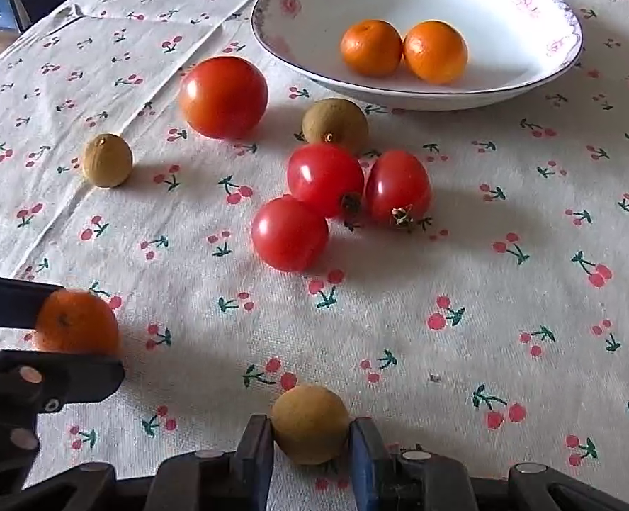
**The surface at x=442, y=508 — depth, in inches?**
The distance from the camera to the surface at x=442, y=508 is 2.9 in.

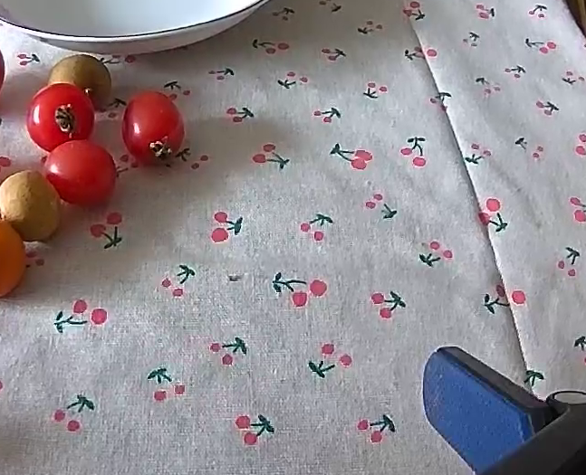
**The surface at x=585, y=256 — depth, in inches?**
The distance from the camera to the surface at x=585, y=256 is 10.7 in.

